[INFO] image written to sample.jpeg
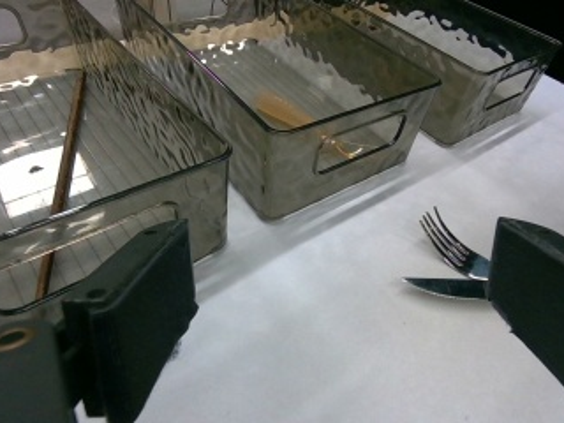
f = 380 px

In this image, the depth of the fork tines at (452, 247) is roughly 25.9 centimetres.
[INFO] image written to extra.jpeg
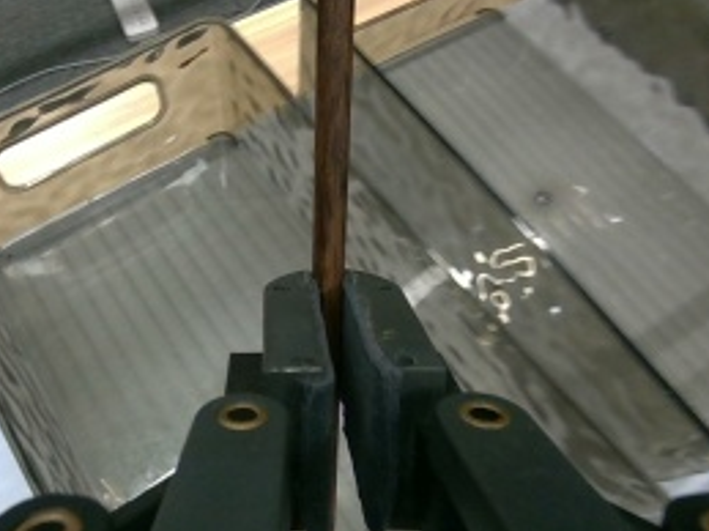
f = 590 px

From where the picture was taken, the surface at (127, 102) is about 26.5 centimetres away.
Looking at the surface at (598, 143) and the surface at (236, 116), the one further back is the surface at (598, 143).
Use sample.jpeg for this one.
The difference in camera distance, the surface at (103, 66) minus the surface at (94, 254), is 7.7 centimetres.
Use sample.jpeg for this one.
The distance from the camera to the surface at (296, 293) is 22.7 centimetres.
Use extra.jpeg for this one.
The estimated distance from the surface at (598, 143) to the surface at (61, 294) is 29.6 centimetres.
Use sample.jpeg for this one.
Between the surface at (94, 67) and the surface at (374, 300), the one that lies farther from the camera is the surface at (94, 67).
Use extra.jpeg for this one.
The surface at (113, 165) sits 28.9 centimetres from the camera.
